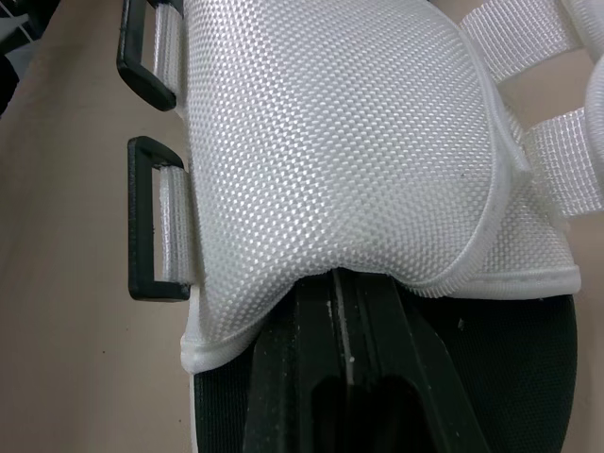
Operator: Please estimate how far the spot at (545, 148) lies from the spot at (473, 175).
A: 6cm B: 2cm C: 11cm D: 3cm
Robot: D
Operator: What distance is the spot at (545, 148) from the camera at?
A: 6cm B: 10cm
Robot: B
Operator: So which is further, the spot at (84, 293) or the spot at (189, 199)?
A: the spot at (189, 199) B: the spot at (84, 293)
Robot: B
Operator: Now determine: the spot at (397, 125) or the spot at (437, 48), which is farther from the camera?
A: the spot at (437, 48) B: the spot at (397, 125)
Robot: A
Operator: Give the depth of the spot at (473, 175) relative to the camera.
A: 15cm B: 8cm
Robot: B
